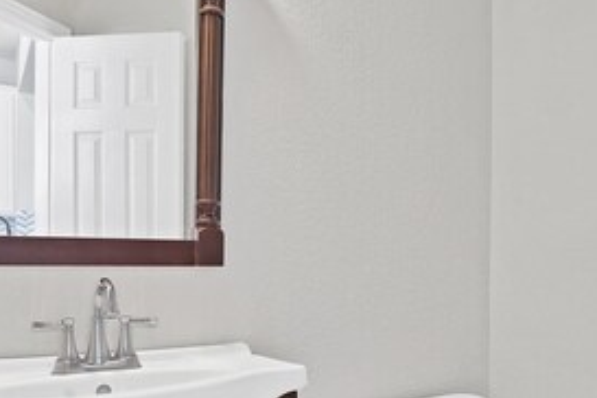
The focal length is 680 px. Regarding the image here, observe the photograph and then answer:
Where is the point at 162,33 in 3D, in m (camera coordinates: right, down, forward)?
(-0.30, -0.38, 1.72)

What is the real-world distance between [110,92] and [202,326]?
1.89 feet

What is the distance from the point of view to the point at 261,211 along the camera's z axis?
5.69 ft

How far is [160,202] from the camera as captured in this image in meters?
1.66

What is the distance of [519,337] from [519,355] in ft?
0.17

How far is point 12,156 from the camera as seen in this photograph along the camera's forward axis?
1.55m

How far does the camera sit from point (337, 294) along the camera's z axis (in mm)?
1807

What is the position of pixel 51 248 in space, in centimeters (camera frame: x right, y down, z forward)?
(-51, 11, 155)

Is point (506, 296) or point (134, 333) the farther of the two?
point (506, 296)

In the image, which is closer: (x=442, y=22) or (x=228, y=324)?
(x=228, y=324)

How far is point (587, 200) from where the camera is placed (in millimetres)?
1707

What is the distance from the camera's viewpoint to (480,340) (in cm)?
200

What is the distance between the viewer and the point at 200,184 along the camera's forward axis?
1.68m

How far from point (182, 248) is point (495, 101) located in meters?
1.06

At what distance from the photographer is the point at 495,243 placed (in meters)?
2.03

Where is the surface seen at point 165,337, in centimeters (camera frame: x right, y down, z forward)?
(-30, 33, 161)

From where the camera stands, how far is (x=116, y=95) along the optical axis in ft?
5.51

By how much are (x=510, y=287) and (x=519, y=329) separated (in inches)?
5.1

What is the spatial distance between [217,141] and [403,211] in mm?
559

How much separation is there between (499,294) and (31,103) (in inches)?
52.4

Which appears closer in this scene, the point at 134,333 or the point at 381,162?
the point at 134,333
